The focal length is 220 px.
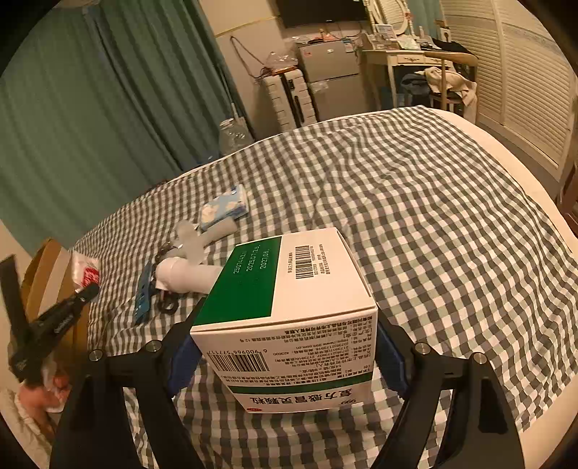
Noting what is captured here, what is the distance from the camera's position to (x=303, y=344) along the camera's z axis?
7.9cm

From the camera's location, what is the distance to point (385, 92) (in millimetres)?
1317

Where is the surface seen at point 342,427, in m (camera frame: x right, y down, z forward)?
(0.039, 0.136, 0.118)

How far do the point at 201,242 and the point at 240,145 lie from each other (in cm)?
126.4

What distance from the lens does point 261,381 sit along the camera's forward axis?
0.088 m

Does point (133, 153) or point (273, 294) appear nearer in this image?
point (273, 294)

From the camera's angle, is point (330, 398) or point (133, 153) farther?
point (133, 153)

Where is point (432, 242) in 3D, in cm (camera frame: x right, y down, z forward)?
(14.5, 0.0, 19.2)

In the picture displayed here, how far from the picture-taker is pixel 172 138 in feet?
5.443

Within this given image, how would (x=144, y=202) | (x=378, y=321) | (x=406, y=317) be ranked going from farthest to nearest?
1. (x=144, y=202)
2. (x=406, y=317)
3. (x=378, y=321)

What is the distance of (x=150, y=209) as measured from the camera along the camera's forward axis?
40.1 cm

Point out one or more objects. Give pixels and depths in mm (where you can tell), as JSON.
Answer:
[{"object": "medicine box", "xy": [289, 314], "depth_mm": 80}, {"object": "cream dressing table", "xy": [397, 60]}, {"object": "small two-door fridge", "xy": [331, 77], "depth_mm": 1184}, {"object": "checked bed", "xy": [415, 188], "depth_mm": 236}, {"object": "pale suitcase", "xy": [289, 99], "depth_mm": 1276}]

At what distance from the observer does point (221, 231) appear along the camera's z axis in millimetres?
283

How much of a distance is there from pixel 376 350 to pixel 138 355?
10.0 centimetres

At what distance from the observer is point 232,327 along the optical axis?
7.8 cm

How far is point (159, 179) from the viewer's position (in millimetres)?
1665

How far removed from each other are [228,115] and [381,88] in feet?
4.226

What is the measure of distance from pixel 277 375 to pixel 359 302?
49mm
